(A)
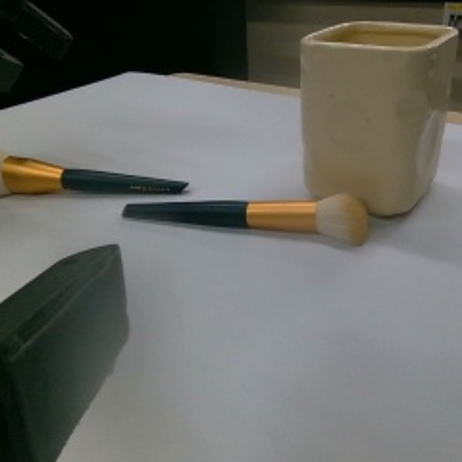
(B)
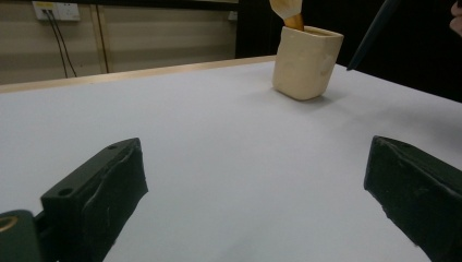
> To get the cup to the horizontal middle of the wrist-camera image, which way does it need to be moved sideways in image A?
left
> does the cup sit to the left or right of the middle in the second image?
right
